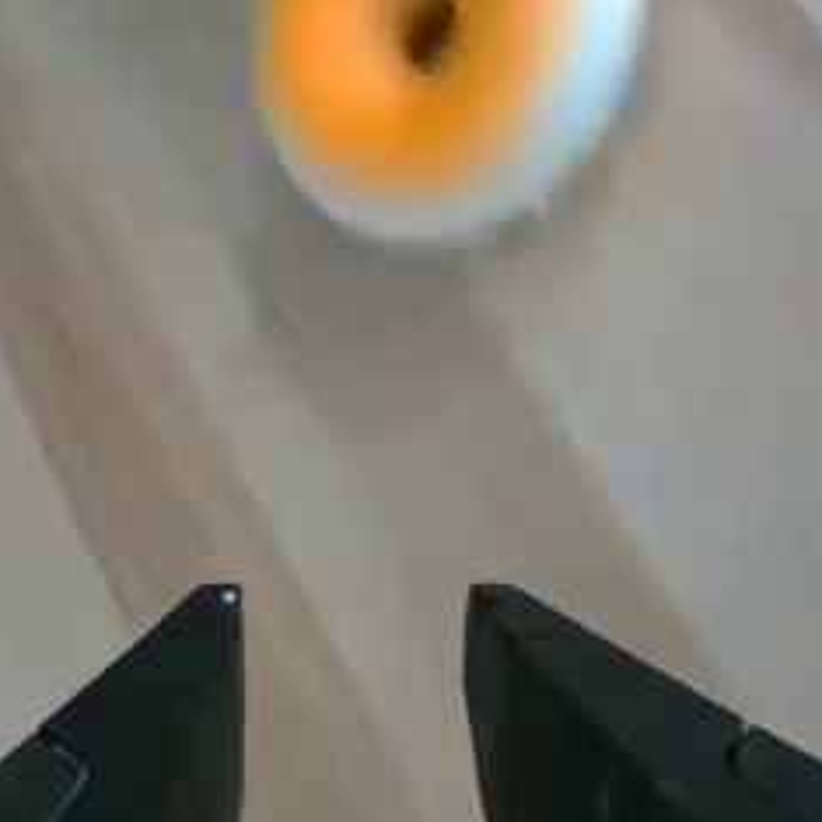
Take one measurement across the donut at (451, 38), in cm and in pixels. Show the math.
Real size ~ 4.7 cm
Opposite edges: (260, 38), (641, 38)
Apparent size = 641 - 260 = 381 px
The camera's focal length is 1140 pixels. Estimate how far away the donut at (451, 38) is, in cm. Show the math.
Distance from the camera = focal length * real size / apparent size = 1140 * 4.7 / 381 = 14.1 cm
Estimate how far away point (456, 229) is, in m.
0.141
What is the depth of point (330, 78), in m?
0.142
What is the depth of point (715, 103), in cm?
12.8
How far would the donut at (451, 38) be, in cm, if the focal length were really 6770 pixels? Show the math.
Distance from the camera = focal length * real size / apparent size = 6770 * 4.7 / 381 = 83.5 cm
